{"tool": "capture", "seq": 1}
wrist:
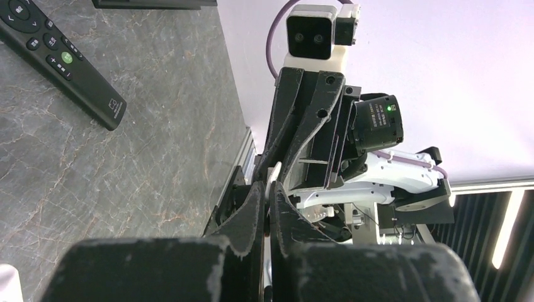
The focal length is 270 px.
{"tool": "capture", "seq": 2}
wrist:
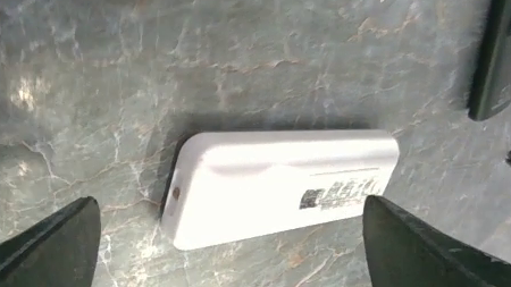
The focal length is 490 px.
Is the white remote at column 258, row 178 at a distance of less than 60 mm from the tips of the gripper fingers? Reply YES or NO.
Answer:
YES
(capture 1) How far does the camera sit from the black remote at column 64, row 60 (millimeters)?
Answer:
It's 214 mm away.
